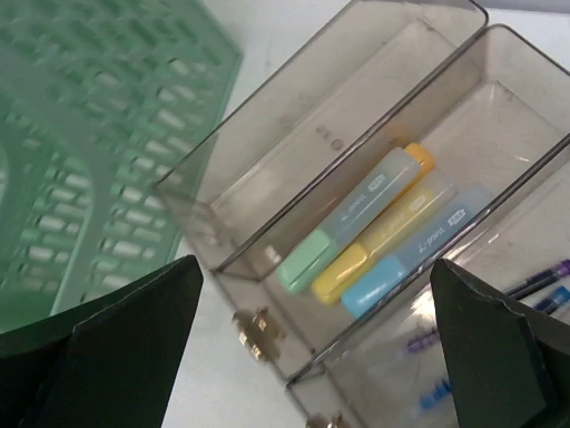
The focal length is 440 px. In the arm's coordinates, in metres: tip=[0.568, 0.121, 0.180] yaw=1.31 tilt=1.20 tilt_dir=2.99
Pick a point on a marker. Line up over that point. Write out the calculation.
Marker: at (393, 174)
Going straight down, the gripper lands at: (373, 301)
Gap right in the picture ≈ 0.011 m
Gap up in the picture ≈ 0.082 m
Picture right, in the arm's axes = (cos(yaw), sin(yaw)) = (cos(1.31), sin(1.31)) = (0.258, 0.966)
Picture up, in the arm's axes = (-sin(yaw), cos(yaw)) = (-0.966, 0.258)
Move = gap right × picture right + gap up × picture up = 0.011 × (0.258, 0.966) + 0.082 × (-0.966, 0.258) = (-0.076, 0.032) m
Target = tip + move = (0.568, 0.121) + (-0.076, 0.032) = (0.492, 0.153) m
Distance to move = √((-0.076)² + 0.032²) = 0.082 m
Lined up before the move (within 0.02 m)? 0.082 ≥ 0.02, so no
